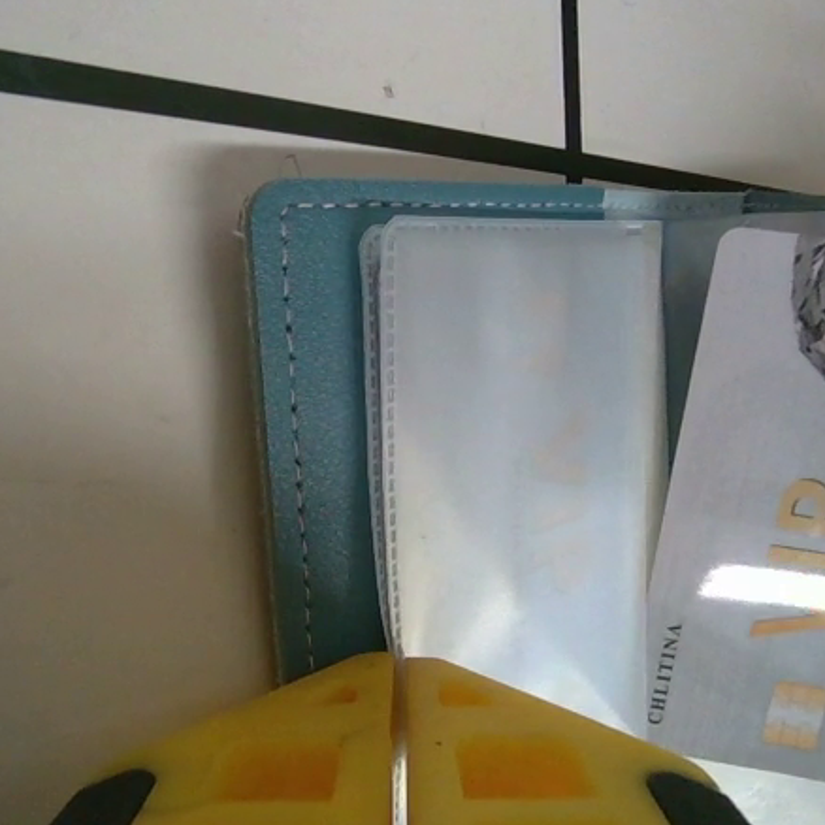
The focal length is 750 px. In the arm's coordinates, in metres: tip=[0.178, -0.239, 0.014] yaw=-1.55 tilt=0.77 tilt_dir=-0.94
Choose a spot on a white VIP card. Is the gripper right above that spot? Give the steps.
White VIP card: pixel (816, 652)
Spot straight below the gripper: (365, 678)
Error right in the picture ≈ 0.067 m
Error up in the picture ≈ -0.003 m
Picture right, in the arm's axes = (cos(yaw), sin(yaw)) = (cos(-1.55), sin(-1.55)) = (0.021, -1.000)
Picture up, in the arm's axes = (-sin(yaw), cos(yaw)) = (1.000, 0.021)
Move = error right × picture right + error up × picture up = 0.067 × (0.021, -1.000) + (-0.003) × (1.000, 0.021) = (-0.002, -0.067) m
New position = tip + move = (0.178, -0.239) + (-0.002, -0.067) = (0.176, -0.306) m
Distance to move = √((-0.002)² + (-0.067)²) = 0.067 m
Lined up (within 0.02 m)? 0.067 ≥ 0.02, so no
